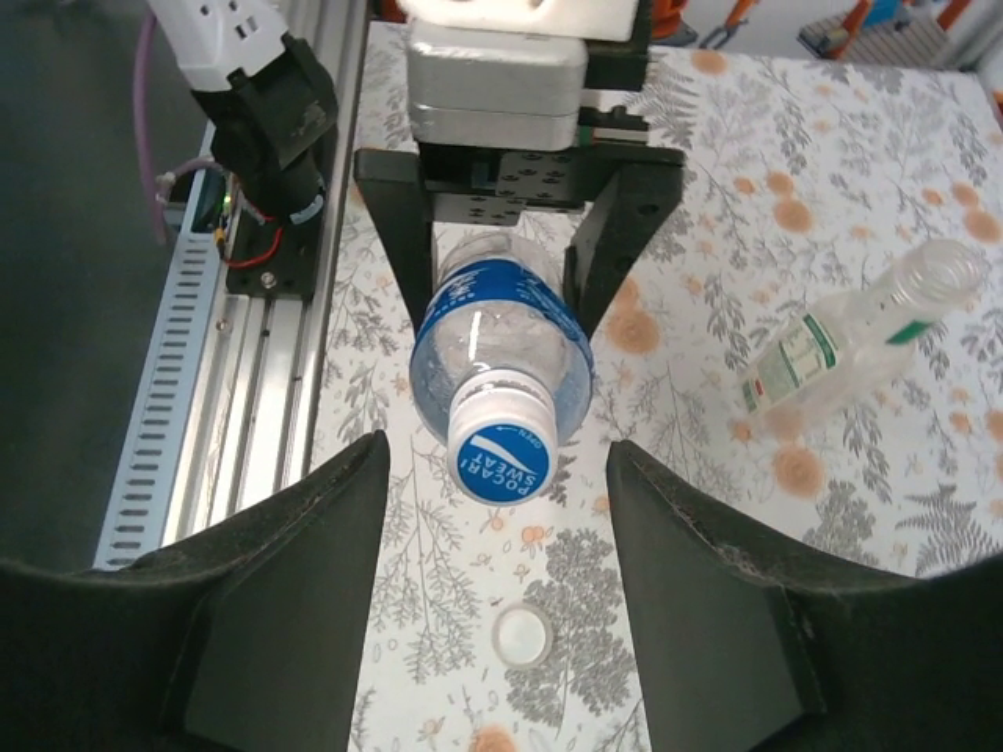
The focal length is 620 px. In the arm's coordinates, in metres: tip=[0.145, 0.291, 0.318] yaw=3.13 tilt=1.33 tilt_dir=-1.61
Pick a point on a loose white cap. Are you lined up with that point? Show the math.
Loose white cap: at (521, 633)
Where the gripper would land if lowered vertically: (491, 469)
Gap right in the picture ≈ 0.049 m
Gap up in the picture ≈ -0.023 m
Picture right, in the arm's axes = (cos(yaw), sin(yaw)) = (cos(3.13), sin(3.13)) = (-1.000, 0.012)
Picture up, in the arm's axes = (-sin(yaw), cos(yaw)) = (-0.012, -1.000)
Move = gap right × picture right + gap up × picture up = 0.049 × (-1.000, 0.012) + (-0.023) × (-0.012, -1.000) = (-0.049, 0.024) m
New position = tip + move = (0.145, 0.291) + (-0.049, 0.024) = (0.096, 0.315) m
Length of the move = √((-0.049)² + 0.024²) = 0.055 m
Lined up (within 0.02 m)? 0.055 ≥ 0.02, so no
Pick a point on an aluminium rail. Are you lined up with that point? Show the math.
Aluminium rail: at (204, 392)
Where the gripper would land if lowered vertically: (491, 469)
Gap right in the picture ≈ -0.193 m
Gap up in the picture ≈ 0.144 m
Picture right, in the arm's axes = (cos(yaw), sin(yaw)) = (cos(3.13), sin(3.13)) = (-1.000, 0.012)
Picture up, in the arm's axes = (-sin(yaw), cos(yaw)) = (-0.012, -1.000)
Move = gap right × picture right + gap up × picture up = -0.193 × (-1.000, 0.012) + 0.144 × (-0.012, -1.000) = (0.191, -0.146) m
New position = tip + move = (0.145, 0.291) + (0.191, -0.146) = (0.336, 0.145) m
Length of the move = √(0.191² + (-0.146)²) = 0.240 m
Lined up (within 0.02 m)? 0.240 ≥ 0.02, so no
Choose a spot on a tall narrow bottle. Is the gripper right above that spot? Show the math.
Tall narrow bottle: at (854, 345)
Where the gripper would land if lowered vertically: (491, 469)
Gap right in the picture ≈ 0.241 m
Gap up in the picture ≈ 0.137 m
Picture right, in the arm's axes = (cos(yaw), sin(yaw)) = (cos(3.13), sin(3.13)) = (-1.000, 0.012)
Picture up, in the arm's axes = (-sin(yaw), cos(yaw)) = (-0.012, -1.000)
Move = gap right × picture right + gap up × picture up = 0.241 × (-1.000, 0.012) + 0.137 × (-0.012, -1.000) = (-0.243, -0.134) m
New position = tip + move = (0.145, 0.291) + (-0.243, -0.134) = (-0.098, 0.157) m
Length of the move = √((-0.243)² + (-0.134)²) = 0.277 m
Lined up (within 0.02 m)? 0.277 ≥ 0.02, so no
